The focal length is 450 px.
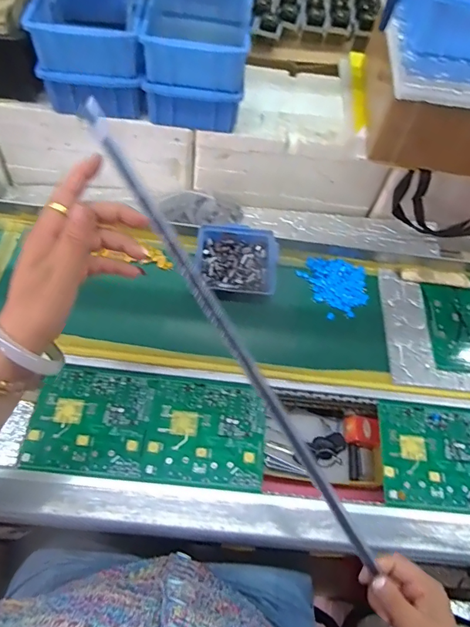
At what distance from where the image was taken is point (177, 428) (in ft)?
1.654

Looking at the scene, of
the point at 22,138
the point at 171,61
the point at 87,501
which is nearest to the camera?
the point at 87,501

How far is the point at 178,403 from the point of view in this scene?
0.520 m

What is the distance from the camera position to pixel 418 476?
0.499 m

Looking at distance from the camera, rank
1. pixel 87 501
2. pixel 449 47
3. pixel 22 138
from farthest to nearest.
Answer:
1. pixel 22 138
2. pixel 449 47
3. pixel 87 501

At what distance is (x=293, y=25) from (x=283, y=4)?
0.040m

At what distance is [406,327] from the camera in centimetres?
58.9

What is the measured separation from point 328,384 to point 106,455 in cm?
27.2

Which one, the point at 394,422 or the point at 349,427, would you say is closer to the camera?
the point at 394,422

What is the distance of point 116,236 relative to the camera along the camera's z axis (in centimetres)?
35.2

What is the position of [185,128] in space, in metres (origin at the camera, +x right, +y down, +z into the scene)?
(-0.070, -0.261, 0.648)

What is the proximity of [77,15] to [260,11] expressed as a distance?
12.42 inches

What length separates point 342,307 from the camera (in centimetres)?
59.6

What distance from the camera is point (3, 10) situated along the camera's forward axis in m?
0.581

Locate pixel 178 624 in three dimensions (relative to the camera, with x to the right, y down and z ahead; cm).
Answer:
(-4.0, 22.0, 30.2)

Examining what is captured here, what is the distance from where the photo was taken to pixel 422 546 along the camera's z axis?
0.456 m

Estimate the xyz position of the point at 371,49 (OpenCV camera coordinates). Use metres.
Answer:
(0.201, -0.389, 0.686)

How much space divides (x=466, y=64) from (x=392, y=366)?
34.5 cm

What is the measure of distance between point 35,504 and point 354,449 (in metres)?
0.394

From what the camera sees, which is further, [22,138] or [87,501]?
[22,138]

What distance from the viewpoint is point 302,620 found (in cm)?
54.4

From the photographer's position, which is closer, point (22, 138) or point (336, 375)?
point (336, 375)

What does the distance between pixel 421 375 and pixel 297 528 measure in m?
0.241
